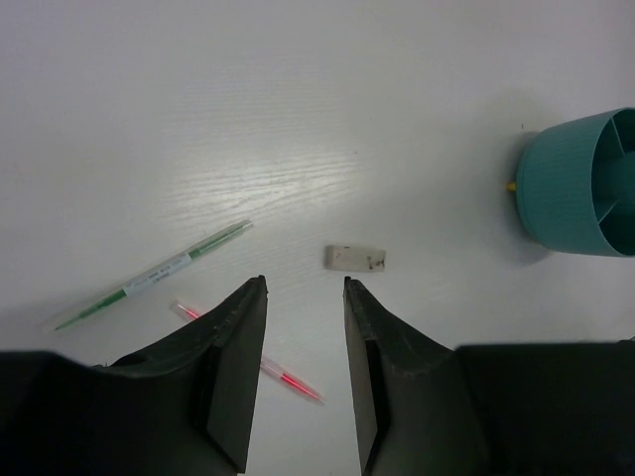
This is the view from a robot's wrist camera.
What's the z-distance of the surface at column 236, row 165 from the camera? Somewhere near 29.6cm.
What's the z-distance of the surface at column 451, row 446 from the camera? Somewhere near 4.1cm.
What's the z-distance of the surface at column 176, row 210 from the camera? Somewhere near 27.7cm.
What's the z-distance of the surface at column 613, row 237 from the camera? Somewhere near 42.6cm.
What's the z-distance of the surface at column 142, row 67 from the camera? Somewhere near 26.5cm.
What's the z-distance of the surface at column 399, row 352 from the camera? Somewhere near 7.7cm.
